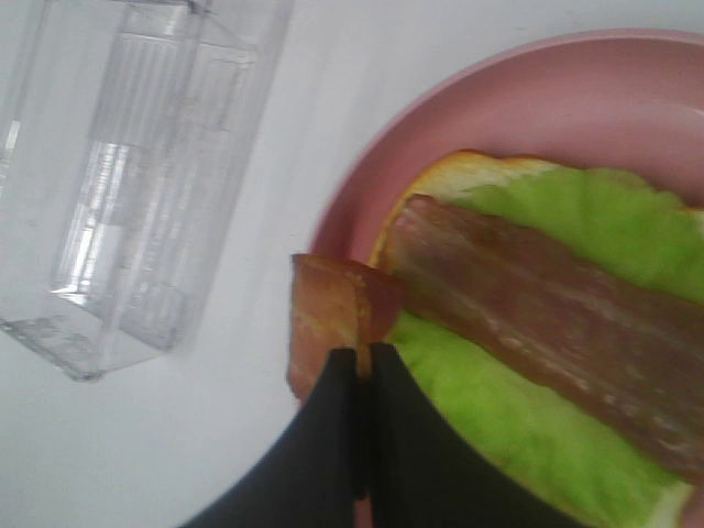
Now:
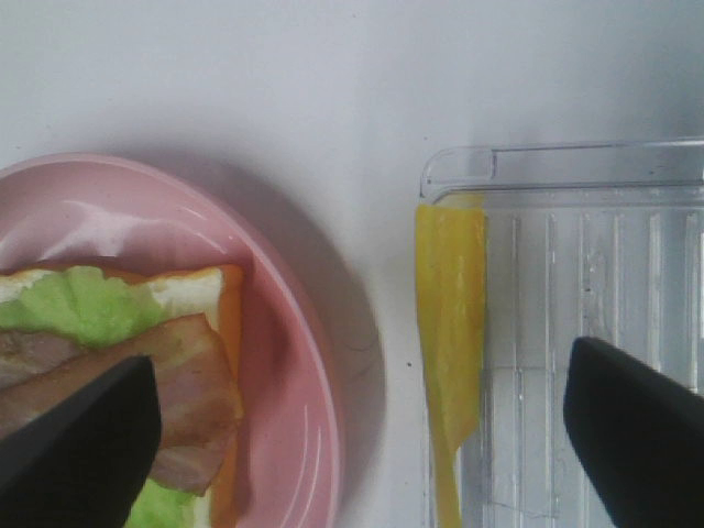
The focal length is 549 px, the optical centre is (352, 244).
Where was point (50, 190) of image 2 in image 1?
[591, 75]
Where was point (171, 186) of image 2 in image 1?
out of view
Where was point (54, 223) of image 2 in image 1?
[570, 115]
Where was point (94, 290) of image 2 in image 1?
[620, 201]
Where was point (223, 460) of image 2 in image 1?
out of view
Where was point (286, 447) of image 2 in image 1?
out of view
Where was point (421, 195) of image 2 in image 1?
out of view
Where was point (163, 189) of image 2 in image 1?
out of view
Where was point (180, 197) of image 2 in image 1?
out of view
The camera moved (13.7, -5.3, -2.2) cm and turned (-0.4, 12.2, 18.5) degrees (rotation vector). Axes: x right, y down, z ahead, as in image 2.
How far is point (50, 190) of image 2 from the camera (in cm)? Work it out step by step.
Match in image 1: (591, 75)
Lens distortion: small
Without the rotation = (591, 75) rotated by (0.4, -12.2, -18.5) degrees = (403, 35)
Shift in x = 403 - 50 = 353 px
Pixels from centre = 403 - 352 = 51 px
Depth = (focal length * move right - pixels from centre * move ahead) / shift = (549 * 13.7 - 51 * (-2.2)) / 353 = (7521.3 - (-112.2)) / 353 = 7633.5 / 353 = 21.6 cm
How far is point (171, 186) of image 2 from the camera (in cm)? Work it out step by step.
Match in image 1: out of view, so can't triangulate
Depth by eye ~ 20.4 cm
